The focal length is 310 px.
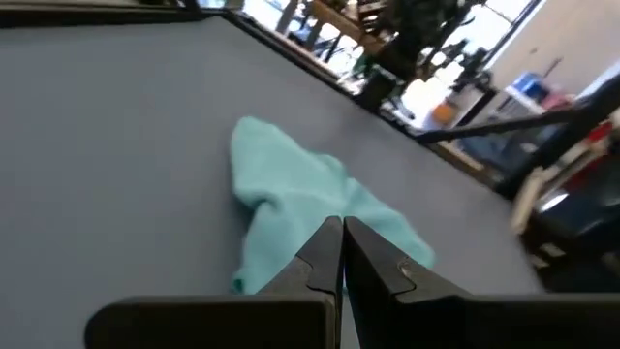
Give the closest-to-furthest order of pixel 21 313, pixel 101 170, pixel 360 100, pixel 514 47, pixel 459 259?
pixel 21 313 < pixel 101 170 < pixel 459 259 < pixel 360 100 < pixel 514 47

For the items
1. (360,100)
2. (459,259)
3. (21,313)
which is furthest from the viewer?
(360,100)

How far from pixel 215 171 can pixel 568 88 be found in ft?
13.90

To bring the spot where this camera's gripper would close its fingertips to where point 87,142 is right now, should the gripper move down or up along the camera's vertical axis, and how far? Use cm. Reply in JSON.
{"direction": "up", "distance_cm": 4.8}

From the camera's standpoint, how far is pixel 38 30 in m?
0.34

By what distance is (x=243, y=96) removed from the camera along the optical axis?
47.4 cm

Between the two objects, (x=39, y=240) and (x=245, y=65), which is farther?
(x=245, y=65)

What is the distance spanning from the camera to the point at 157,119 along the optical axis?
1.079ft

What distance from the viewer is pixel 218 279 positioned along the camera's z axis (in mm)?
225

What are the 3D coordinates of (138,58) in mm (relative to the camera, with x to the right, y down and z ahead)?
(-226, -154, 402)

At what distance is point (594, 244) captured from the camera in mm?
679

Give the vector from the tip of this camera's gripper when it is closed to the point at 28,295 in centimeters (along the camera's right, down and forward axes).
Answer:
(-15.7, 4.2, 5.2)

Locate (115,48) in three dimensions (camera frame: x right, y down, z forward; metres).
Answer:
(-0.250, -0.163, 0.393)

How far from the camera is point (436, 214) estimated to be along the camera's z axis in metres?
0.51

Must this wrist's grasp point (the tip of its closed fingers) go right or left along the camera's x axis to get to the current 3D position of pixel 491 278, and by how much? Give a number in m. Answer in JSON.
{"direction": "right", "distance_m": 0.244}

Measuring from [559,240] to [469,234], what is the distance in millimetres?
364

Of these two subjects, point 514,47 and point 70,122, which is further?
point 514,47

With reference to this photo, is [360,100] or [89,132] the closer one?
[89,132]

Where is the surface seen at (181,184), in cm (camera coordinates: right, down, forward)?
(-11.6, 0.6, 27.8)

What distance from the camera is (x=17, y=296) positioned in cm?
15.9

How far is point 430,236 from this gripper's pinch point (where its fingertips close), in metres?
0.37

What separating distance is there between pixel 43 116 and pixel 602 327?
0.34 meters

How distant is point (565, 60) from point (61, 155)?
168.77 inches

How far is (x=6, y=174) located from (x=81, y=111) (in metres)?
0.10

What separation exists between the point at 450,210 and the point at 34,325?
0.55m

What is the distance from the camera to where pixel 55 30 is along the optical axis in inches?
14.02

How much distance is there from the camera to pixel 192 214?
258 mm
